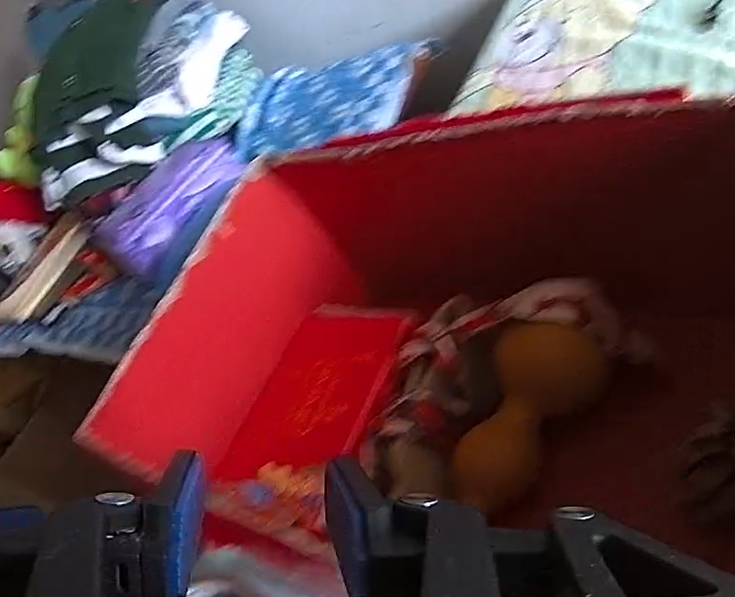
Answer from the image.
Is the gap between the camera and point (573,430) smaller than 0.14m? Answer yes or no. Answer: no
depth of point (639,426)
[metres] Round it. Digits only. Answer: 0.31
Next, the distance between point (34,268) and point (573,430). [metres] Round it. Digits only. Answer: 0.77
How far away from the viewer does point (420,553) sit, in metres? Round it. Digits only. Answer: 0.09
How far back from the lens is point (570,142), in metres? Round it. Digits only. Answer: 0.28
Which sits further from the lens, point (453,136) or point (34,268)? Answer: point (34,268)
